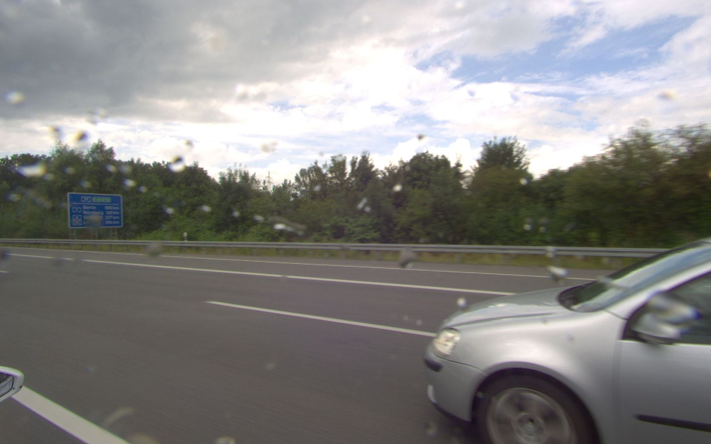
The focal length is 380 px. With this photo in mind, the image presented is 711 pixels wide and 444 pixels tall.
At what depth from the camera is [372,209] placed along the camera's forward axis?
3186cm

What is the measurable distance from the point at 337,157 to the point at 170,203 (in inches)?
853

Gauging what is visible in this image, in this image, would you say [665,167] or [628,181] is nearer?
[665,167]

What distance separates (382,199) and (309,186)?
1945 centimetres

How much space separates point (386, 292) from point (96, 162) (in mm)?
67828

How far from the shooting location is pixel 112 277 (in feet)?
41.3

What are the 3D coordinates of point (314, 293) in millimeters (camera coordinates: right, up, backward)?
(-982, -1647, -9091)

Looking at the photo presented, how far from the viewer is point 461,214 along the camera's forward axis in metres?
27.5

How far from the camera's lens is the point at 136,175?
201ft

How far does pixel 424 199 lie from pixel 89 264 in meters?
22.7

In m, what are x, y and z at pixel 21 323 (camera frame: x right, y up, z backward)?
(-5.53, -1.62, -6.37)

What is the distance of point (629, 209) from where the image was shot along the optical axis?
21.9 m

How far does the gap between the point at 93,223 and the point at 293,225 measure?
1856cm

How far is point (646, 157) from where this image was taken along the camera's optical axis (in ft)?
67.1

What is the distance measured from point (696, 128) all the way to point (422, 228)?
16.4m

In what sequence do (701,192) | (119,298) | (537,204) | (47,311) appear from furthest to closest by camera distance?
(537,204) > (701,192) > (119,298) > (47,311)

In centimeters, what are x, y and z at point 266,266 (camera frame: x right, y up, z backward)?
(-360, -176, -1558)

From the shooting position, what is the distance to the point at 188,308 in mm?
7452

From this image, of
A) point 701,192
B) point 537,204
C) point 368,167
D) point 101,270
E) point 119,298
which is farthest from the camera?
point 368,167

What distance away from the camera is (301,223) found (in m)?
33.8

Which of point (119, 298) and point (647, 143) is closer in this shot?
point (119, 298)

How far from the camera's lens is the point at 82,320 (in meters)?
6.42

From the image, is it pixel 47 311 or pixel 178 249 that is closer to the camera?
pixel 47 311
